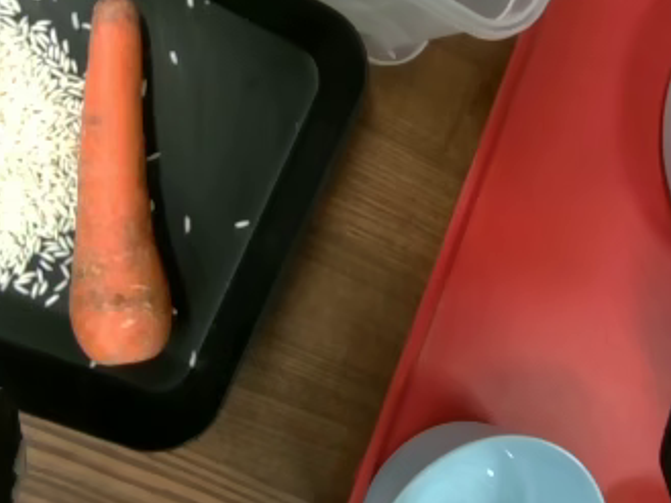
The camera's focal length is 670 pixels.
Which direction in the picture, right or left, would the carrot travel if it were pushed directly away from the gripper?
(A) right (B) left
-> B
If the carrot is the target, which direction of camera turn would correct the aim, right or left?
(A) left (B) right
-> A
